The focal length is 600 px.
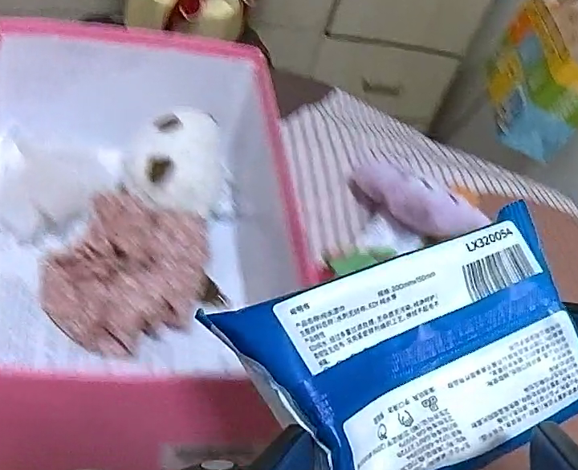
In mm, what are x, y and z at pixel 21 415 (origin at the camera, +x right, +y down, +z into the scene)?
(-113, 69, 221)

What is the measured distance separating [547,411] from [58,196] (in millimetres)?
328

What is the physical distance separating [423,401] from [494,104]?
0.969m

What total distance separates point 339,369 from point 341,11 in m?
1.121

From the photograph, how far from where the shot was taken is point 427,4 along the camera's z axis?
119.9 centimetres

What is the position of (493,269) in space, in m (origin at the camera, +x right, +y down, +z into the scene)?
(0.067, 0.011, 0.189)

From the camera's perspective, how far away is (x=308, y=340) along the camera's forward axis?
168 mm

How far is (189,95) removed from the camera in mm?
454

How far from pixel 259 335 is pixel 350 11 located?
1.126m

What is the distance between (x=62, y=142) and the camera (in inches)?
18.22

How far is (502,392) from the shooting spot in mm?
172

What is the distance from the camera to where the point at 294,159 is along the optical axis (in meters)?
0.541

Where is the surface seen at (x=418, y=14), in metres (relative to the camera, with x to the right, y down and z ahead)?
(0.260, -0.481, 1.212)

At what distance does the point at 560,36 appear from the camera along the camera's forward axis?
2.855 feet

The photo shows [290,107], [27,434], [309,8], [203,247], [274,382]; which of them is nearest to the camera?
[274,382]

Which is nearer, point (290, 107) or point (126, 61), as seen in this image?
point (126, 61)

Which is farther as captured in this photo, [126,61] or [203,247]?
[126,61]

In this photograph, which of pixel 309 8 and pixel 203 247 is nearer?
pixel 203 247

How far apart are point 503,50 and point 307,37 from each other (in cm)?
39.5

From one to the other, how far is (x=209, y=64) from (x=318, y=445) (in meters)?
0.347

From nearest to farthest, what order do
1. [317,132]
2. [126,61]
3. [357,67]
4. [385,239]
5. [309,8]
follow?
[126,61]
[385,239]
[317,132]
[309,8]
[357,67]

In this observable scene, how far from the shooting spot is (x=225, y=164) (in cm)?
43.8

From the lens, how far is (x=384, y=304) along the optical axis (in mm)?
177
